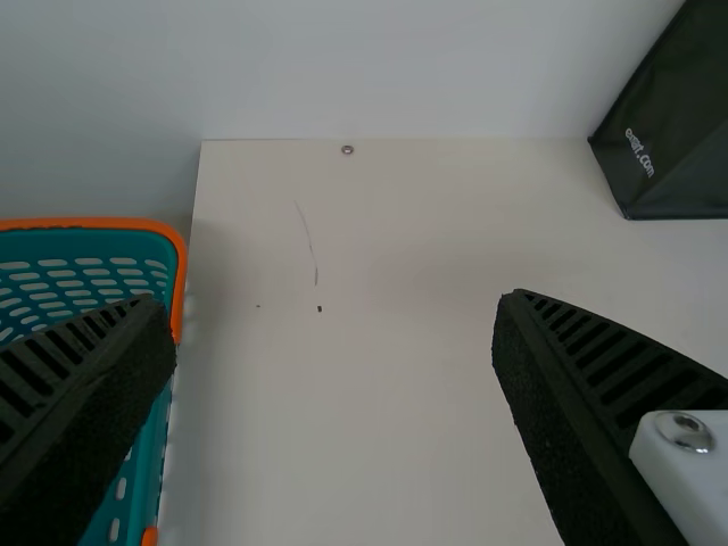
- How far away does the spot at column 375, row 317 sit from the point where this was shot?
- 42.3 cm
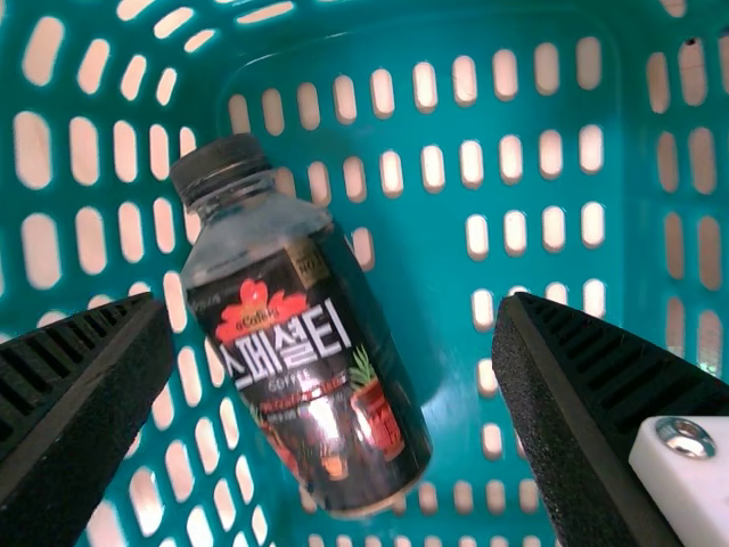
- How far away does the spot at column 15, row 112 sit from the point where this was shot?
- 12.9 cm
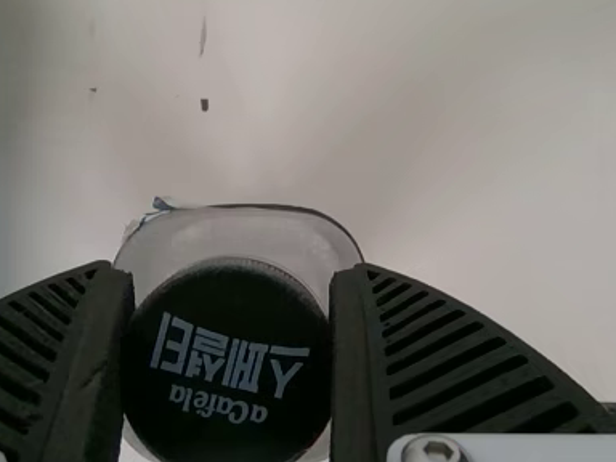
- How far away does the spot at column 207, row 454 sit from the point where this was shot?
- 10.8 cm
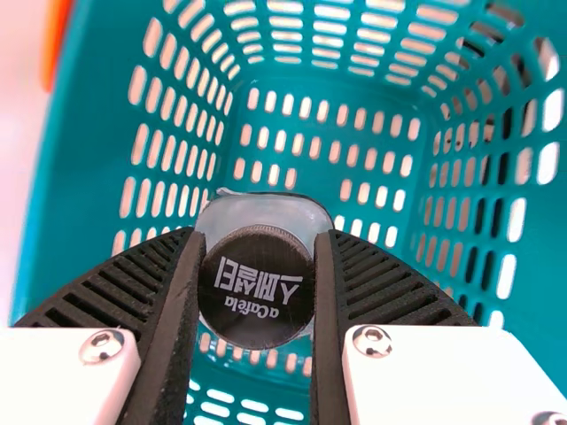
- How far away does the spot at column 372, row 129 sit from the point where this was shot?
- 34.6 cm
